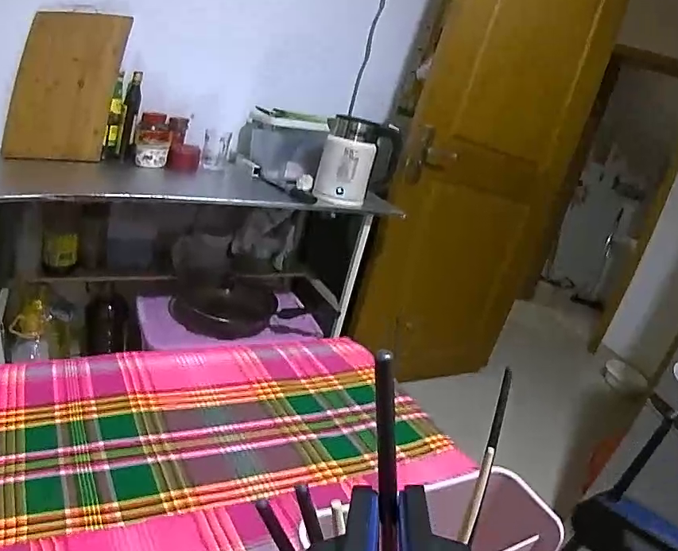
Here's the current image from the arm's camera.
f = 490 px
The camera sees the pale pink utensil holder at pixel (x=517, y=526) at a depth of 0.258 meters.
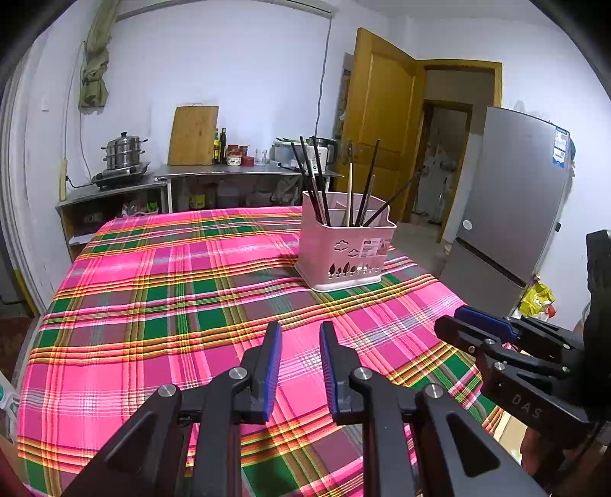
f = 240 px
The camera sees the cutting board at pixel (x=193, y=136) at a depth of 1.300 meters.
